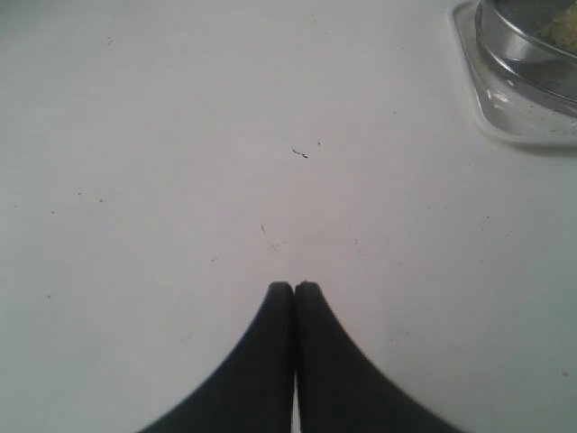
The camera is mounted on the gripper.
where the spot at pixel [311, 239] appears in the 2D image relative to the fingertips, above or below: above
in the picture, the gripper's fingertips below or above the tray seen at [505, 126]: below
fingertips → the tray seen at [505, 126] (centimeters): 26
